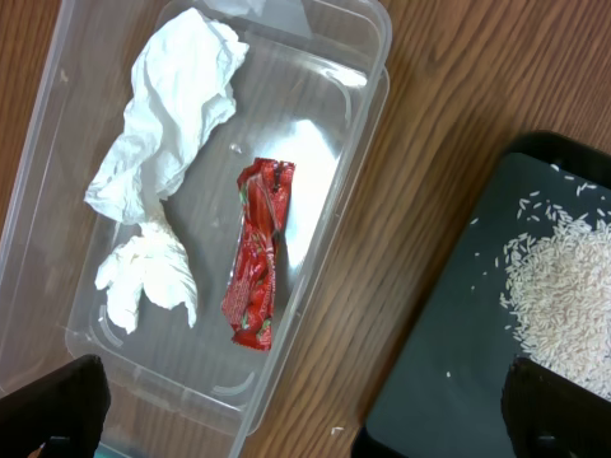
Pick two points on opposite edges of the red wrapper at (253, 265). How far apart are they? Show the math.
Actual span ≈ 13.5 cm
Edge pixels: (243, 345), (267, 159)
Span in pixels = √((267 − 243)² + (345 − 159)²) = 188 px
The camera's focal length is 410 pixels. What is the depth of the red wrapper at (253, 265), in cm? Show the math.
Depth = focal length × actual span ÷ span in pixels = 410 × 13.5 ÷ 188 = 29.4 cm
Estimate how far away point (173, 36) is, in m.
0.29
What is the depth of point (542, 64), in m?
0.29
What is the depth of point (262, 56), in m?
0.32
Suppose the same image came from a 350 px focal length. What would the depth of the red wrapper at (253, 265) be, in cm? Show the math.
Depth = focal length × actual span ÷ span in pixels = 350 × 13.5 ÷ 188 = 25.1 cm
